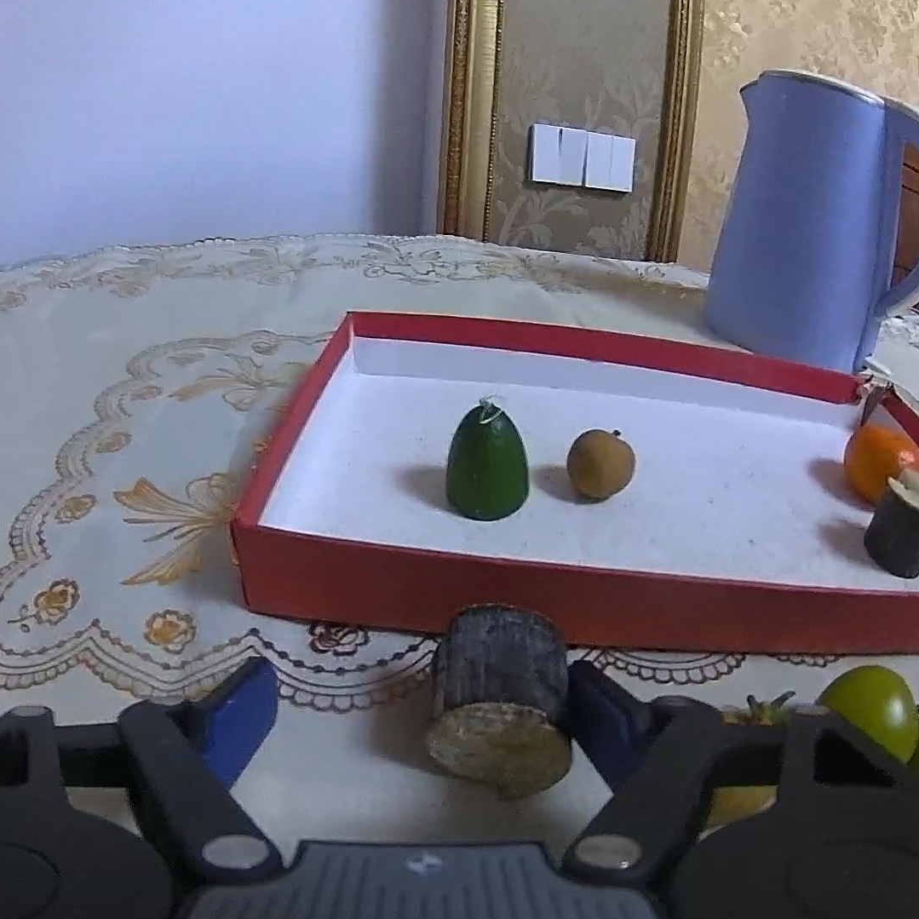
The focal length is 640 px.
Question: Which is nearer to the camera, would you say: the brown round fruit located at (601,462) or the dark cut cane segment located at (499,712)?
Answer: dark cut cane segment

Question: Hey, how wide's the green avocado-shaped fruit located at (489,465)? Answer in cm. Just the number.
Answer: 2.9

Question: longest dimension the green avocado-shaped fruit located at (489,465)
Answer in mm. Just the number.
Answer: 44

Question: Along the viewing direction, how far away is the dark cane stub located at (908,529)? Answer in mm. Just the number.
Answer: 205

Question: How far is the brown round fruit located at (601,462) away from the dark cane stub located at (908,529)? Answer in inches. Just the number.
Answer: 5.4

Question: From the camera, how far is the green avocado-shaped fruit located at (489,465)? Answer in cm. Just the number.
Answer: 22.0

